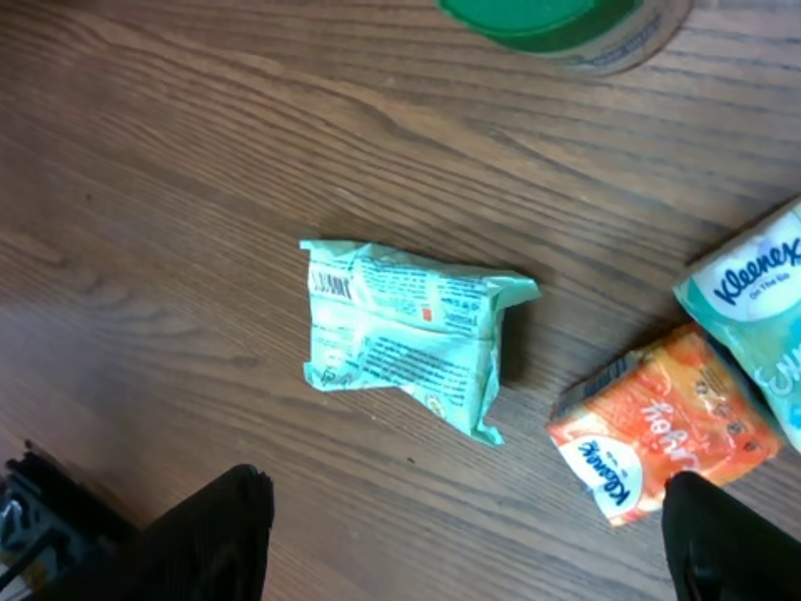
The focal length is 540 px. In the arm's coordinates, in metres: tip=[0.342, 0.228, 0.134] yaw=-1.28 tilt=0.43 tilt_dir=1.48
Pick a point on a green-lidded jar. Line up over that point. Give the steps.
Green-lidded jar: pixel (596, 35)
Spot straight below the gripper: (617, 299)
Offset right in the image ≈ 0.001 m
Offset up in the image ≈ 0.086 m
Image right, in the arm's axes = (cos(yaw), sin(yaw)) = (cos(-1.28), sin(-1.28)) = (0.287, -0.958)
Image up, in the arm's axes = (-sin(yaw), cos(yaw)) = (0.958, 0.287)
Move = offset right · image right + offset up · image up = 0.001 · (0.287, -0.958) + 0.086 · (0.958, 0.287) = (0.083, 0.024) m
New position = tip + move = (0.342, 0.228) + (0.083, 0.024) = (0.425, 0.252) m
Length of the move = √(0.083² + 0.024²) = 0.086 m
Lined up before the move (within 0.02 m)? 0.086 ≥ 0.02, so no
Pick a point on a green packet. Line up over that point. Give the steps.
Green packet: pixel (404, 308)
Spot straight below the gripper: (617, 299)
Offset right in the image ≈ -0.087 m
Offset up in the image ≈ -0.008 m
Image right, in the arm's axes = (cos(yaw), sin(yaw)) = (cos(-1.28), sin(-1.28)) = (0.287, -0.958)
Image up, in the arm's axes = (-sin(yaw), cos(yaw)) = (0.958, 0.287)
Move = offset right · image right + offset up · image up = -0.087 · (0.287, -0.958) + (-0.008) · (0.958, 0.287) = (-0.033, 0.081) m
New position = tip + move = (0.342, 0.228) + (-0.033, 0.081) = (0.309, 0.309) m
Length of the move = √((-0.033)² + 0.081²) = 0.087 m
Lined up before the move (within 0.02 m)? 0.087 ≥ 0.02, so no
